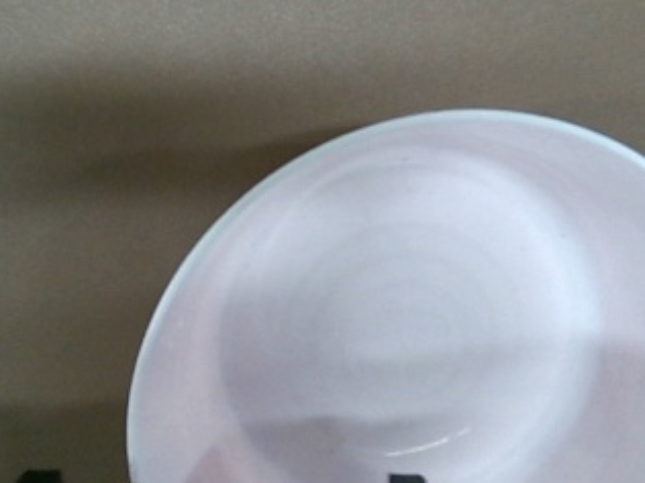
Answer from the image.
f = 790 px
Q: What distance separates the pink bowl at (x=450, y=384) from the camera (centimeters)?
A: 19.3
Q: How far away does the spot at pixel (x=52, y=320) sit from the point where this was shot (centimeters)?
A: 17.3
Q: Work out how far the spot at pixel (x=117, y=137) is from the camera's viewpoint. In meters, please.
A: 0.166
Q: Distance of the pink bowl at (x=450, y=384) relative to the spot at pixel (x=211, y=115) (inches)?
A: 3.4
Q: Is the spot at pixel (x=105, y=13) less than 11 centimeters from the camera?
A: Nope.
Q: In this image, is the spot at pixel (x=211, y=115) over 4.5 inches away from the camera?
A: Yep.
